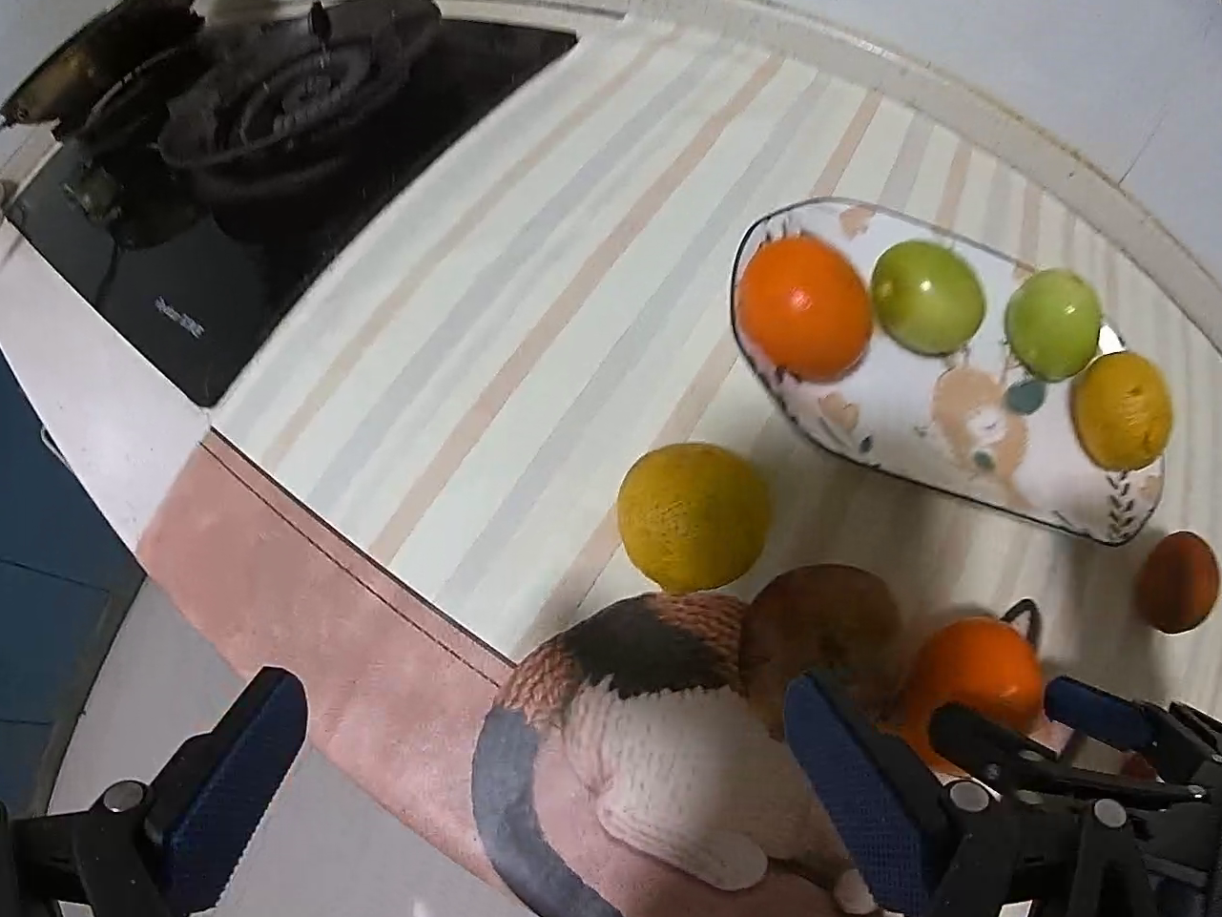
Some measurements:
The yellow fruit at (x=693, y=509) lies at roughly 19cm from the camera.
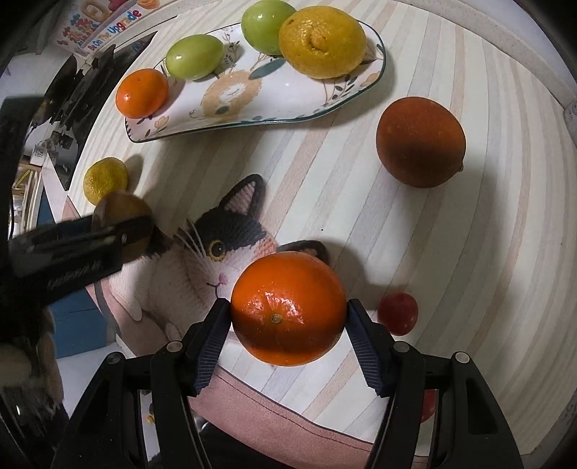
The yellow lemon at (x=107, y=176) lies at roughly 16cm from the camera.
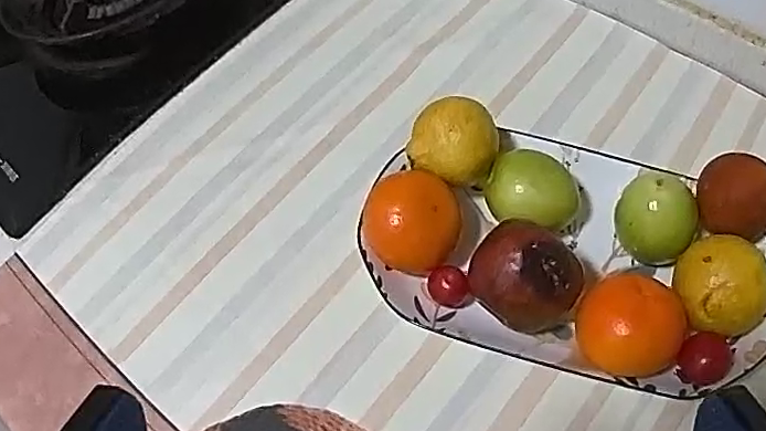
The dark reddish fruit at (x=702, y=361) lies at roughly 35cm from the camera.
